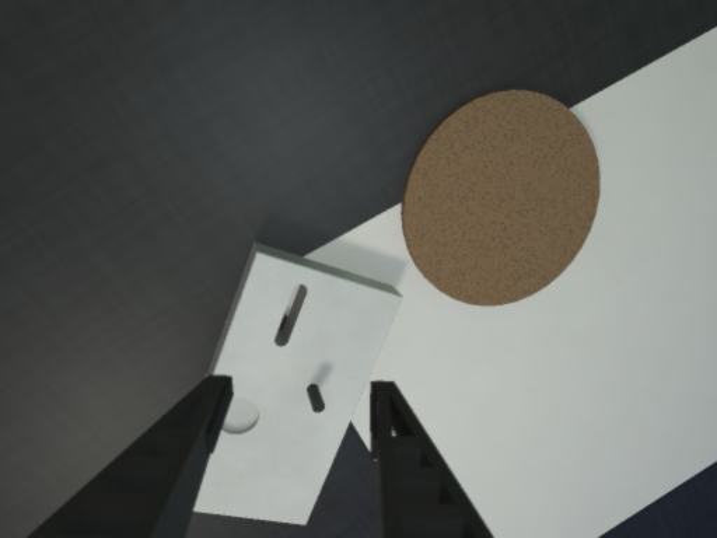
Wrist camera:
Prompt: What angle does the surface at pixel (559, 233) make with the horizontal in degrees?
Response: 0 deg.

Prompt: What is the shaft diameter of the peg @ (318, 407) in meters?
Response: 0.006 m.

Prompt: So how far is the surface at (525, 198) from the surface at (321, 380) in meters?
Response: 0.130 m.

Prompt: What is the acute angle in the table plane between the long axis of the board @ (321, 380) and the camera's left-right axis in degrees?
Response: 68 deg.

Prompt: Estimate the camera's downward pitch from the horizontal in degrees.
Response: 67 deg.

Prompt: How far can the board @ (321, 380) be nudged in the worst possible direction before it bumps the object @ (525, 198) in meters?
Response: 0.015 m.

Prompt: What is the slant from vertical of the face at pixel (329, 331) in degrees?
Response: 90 deg.

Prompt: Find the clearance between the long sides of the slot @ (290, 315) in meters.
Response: 0.006 m.

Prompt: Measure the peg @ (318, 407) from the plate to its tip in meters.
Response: 0.015 m.

